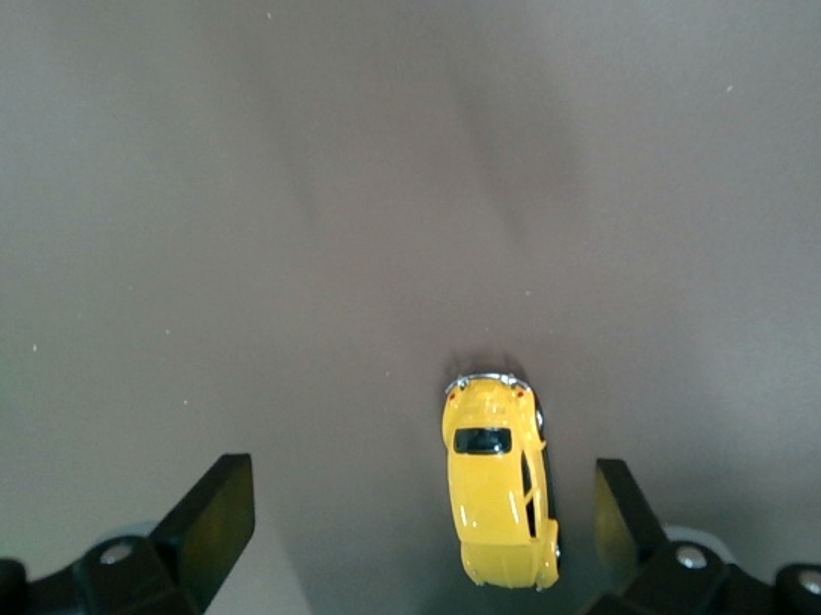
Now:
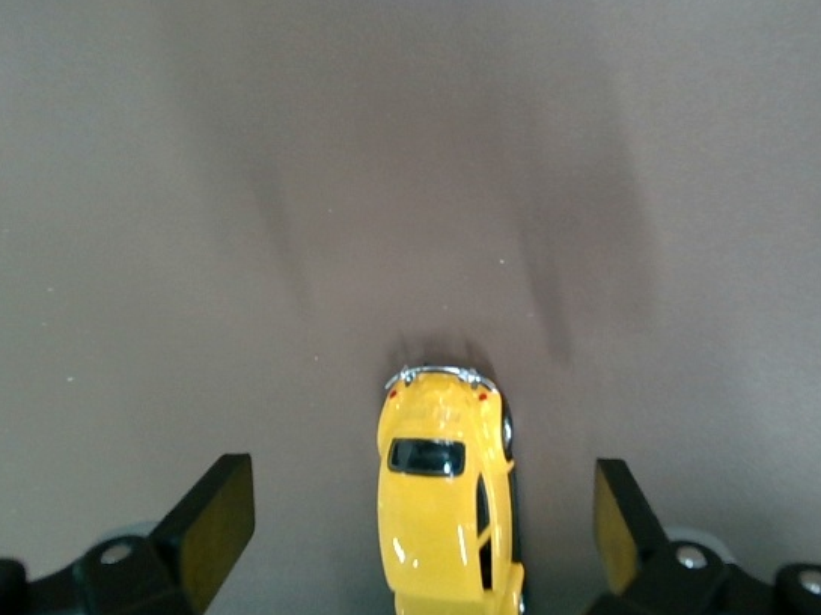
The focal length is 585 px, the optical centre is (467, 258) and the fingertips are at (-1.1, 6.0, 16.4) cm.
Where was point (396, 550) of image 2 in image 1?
[462, 515]
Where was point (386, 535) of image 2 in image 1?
[456, 504]
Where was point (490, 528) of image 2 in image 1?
[532, 491]
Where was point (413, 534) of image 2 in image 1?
[474, 500]
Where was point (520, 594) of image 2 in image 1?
[556, 543]
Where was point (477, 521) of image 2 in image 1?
[523, 486]
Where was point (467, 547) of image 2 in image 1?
[517, 507]
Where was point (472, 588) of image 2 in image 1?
[522, 536]
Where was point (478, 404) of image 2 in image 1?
[517, 400]
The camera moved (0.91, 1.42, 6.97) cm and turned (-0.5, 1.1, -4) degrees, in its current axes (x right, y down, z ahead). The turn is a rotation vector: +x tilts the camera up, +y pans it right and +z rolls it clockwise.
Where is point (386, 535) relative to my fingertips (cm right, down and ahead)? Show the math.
In image 1: (456, 504)
Lens distortion: small
With the camera's turn undone = (456, 504) rotated by (0.5, -1.1, 4) degrees = (428, 496)
Disparity in x = 428 - 386 = 42 px
Pixels from centre = 428 - 467 = -39 px
Depth = (focal length * move right - pixels from centre * move ahead) / disparity = (585 * 0.91 - (-39) * 6.97) / 42 = (532.35 - (-271.83)) / 42 = 804.18 / 42 = 19.1 cm
Right of the camera = (x - centre x) * depth / focal length = (386 - 467) * 19.1 / 585 = -2.6 cm
Down from the camera = (y - centre y) * depth / focal length = (535 - 258) * 19.1 / 585 = 9.0 cm
From the fingertips = (right, down, depth) - fingertips = (-2.6, 9.0, 19.1) - (-1.1, 6.0, 16.4) = (-1.5, 3.0, 2.7) cm
Would the fingertips close on that exact spot? no
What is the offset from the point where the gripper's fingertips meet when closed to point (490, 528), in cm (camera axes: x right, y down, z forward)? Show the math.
In image 1: (532, 491)
Lens distortion: small
With the camera's turn undone = (532, 491) rotated by (0.5, -1.1, 4) degrees = (504, 488)
Disparity in y = 488 - 528 = -40 px
Pixels from centre = 488 - 258 = 230 px
Depth = (focal length * move down - pixels from centre * move ahead) / disparity = (585 * 1.42 - 230 * 6.97) / (-40) = (830.7 - 1603.1) / (-40) = -772.4 / (-40) = 19.3 cm
Right of the camera = (x - centre x) * depth / focal length = (490 - 467) * 19.3 / 585 = 0.8 cm
Down from the camera = (y - centre y) * depth / focal length = (528 - 258) * 19.3 / 585 = 8.9 cm
From the fingertips = (right, down, depth) - fingertips = (0.8, 8.9, 19.3) - (-1.1, 6.0, 16.4) = (1.9, 2.9, 2.9) cm
Would the fingertips close on that exact spot? no
